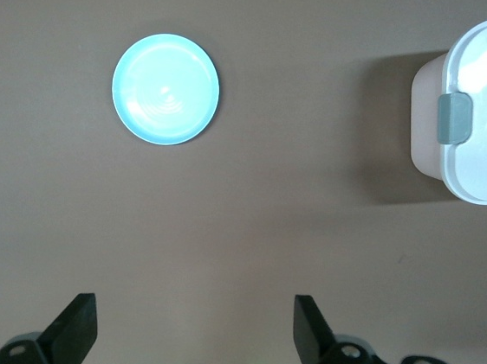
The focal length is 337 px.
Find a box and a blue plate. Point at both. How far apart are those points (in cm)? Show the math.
Box: pixel (457, 119), depth ≈ 42.7 cm
Blue plate: pixel (165, 89), depth ≈ 58.4 cm
Offset across the image ≈ 40.5 cm
Depth offset = 58.4 − 42.7 = 15.7 cm
Total distance = √(offset across the image² + depth offset²) = √(40.5² + 15.7²) = 43.4 cm
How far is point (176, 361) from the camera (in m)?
0.678
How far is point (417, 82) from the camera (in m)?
0.540
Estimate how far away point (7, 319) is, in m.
0.679
